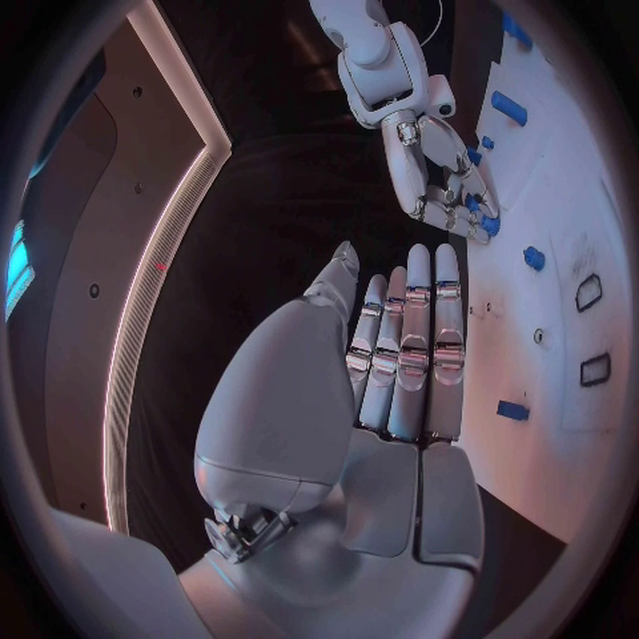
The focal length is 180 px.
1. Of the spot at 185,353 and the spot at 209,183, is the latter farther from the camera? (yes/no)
Yes
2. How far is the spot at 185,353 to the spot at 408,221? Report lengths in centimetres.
114.6
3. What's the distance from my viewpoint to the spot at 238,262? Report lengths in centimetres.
78.5
